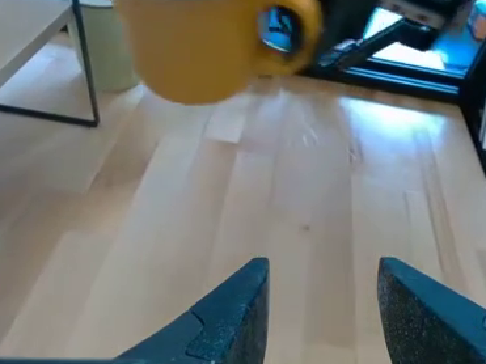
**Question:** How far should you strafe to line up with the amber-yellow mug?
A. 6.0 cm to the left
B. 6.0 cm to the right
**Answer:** A

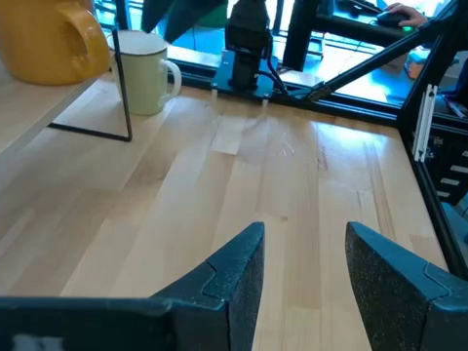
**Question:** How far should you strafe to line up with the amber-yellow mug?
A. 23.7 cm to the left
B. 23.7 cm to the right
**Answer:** A

